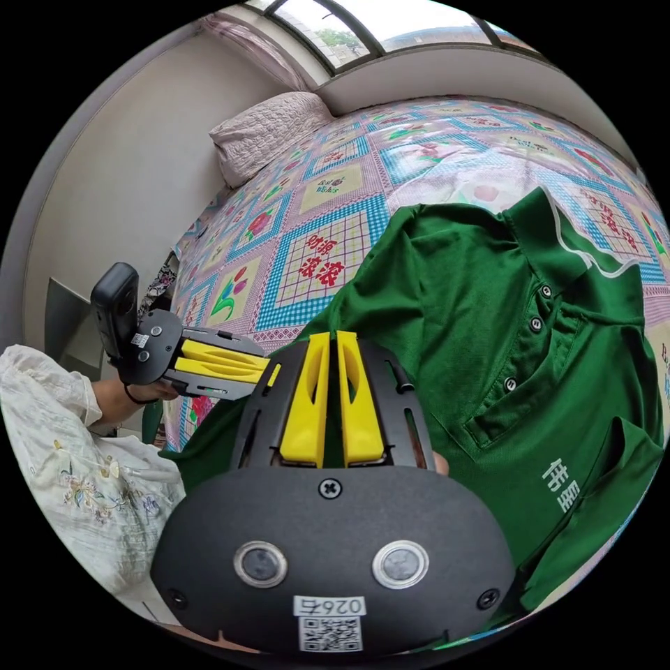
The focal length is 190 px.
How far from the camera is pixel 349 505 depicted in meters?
0.04

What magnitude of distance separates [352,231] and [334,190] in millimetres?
202

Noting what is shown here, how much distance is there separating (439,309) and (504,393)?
0.10 m

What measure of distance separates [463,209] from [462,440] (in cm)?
25.6

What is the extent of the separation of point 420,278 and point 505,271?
9.2cm

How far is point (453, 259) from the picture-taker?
0.590 ft

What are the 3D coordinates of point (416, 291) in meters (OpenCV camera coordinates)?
(0.079, -0.047, 0.183)

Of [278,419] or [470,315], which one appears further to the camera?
[470,315]

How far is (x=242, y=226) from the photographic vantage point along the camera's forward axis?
63.2 centimetres

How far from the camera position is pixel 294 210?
445 millimetres

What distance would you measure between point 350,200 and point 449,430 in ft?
1.34

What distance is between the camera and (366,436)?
65 millimetres

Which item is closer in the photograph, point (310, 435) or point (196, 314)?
point (310, 435)

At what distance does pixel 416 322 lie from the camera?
17.4 cm

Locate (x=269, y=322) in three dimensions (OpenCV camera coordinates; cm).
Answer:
(-10.9, -2.7, 30.6)

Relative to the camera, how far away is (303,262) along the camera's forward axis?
0.33 meters

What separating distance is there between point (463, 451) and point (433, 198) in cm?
33.0

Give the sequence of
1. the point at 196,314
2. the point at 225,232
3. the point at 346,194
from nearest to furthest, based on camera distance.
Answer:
the point at 346,194 → the point at 196,314 → the point at 225,232

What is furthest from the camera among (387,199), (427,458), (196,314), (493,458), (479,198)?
(196,314)

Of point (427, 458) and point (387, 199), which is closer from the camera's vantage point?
point (427, 458)

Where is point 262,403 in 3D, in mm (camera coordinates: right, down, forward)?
(-31, 27, 75)

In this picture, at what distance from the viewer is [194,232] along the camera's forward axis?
1.55 m

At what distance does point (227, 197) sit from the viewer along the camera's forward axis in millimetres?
1426
